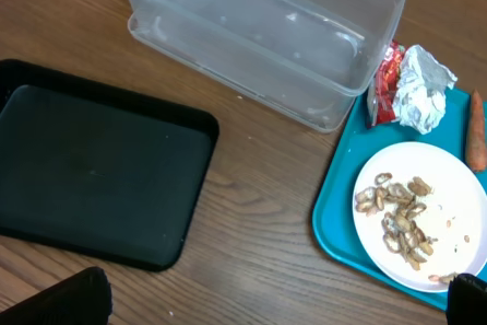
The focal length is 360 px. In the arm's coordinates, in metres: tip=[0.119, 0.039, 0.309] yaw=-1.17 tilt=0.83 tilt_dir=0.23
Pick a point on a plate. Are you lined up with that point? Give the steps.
Plate: pixel (455, 220)
Spot straight below the gripper: (225, 291)
Gap right in the picture ~ 0.284 m
Gap up in the picture ~ 0.086 m
Picture right, in the arm's axes = (cos(yaw), sin(yaw)) = (cos(-1.17), sin(-1.17)) = (0.390, -0.921)
Picture up, in the arm's axes = (-sin(yaw), cos(yaw)) = (0.921, 0.390)
Move = gap right * picture right + gap up * picture up = 0.284 * (0.390, -0.921) + 0.086 * (0.921, 0.390) = (0.190, -0.228) m
Target = tip + move = (0.119, 0.039) + (0.190, -0.228) = (0.309, -0.189) m
Length of the move = sqrt(0.190**2 + (-0.228)**2) = 0.297 m
Lined up (within 0.02 m)? 0.297 >= 0.02, so no
